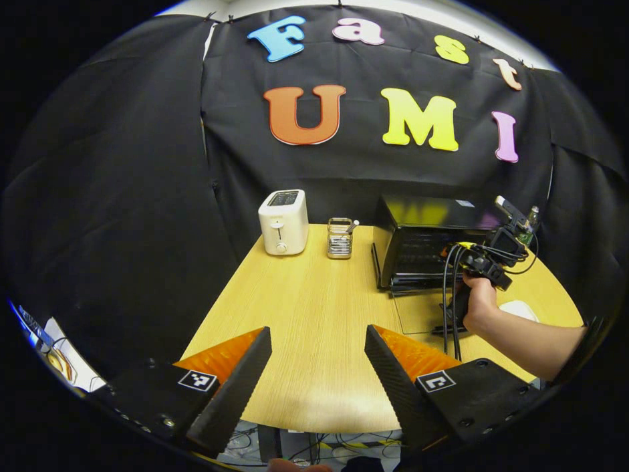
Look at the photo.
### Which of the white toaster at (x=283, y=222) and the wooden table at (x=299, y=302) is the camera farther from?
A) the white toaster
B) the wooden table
A

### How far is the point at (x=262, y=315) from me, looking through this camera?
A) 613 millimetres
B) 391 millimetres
B

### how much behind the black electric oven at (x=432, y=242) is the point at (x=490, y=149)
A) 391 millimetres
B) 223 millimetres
B

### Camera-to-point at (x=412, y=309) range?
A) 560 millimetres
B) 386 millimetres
B

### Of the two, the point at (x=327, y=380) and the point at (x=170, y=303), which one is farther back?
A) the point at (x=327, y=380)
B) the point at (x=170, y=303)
B

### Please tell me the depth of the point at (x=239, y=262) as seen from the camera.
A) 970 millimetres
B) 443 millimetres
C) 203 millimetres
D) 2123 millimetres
A

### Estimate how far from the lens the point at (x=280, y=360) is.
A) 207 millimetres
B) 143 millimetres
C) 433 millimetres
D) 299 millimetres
D

